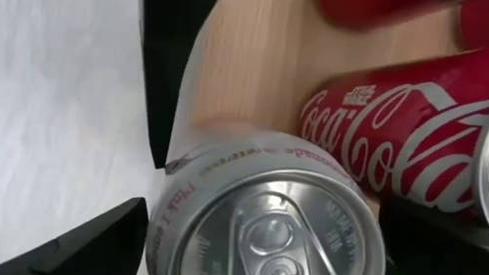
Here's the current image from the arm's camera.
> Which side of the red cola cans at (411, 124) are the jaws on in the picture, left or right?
Left.
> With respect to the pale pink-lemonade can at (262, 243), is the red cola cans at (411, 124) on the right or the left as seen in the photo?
Right.
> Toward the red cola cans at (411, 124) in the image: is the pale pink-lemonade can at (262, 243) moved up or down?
Up.
